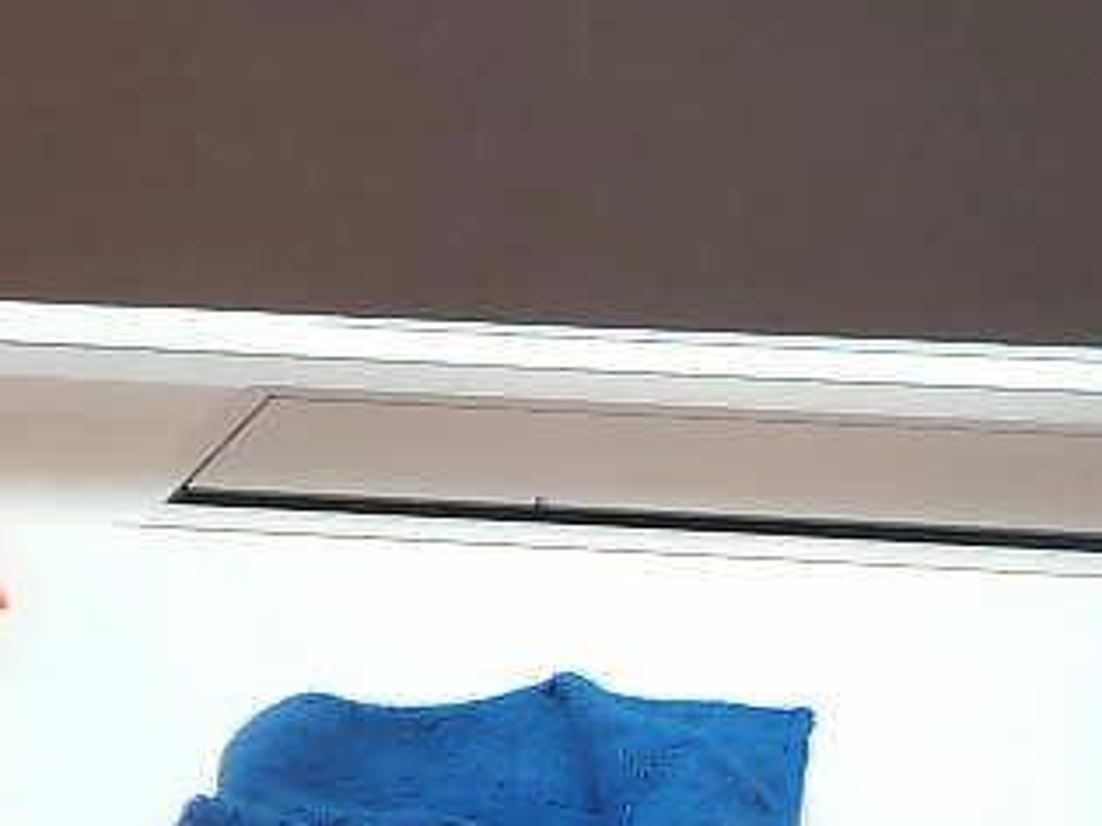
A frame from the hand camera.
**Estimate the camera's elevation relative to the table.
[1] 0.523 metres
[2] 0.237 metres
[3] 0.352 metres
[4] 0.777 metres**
2

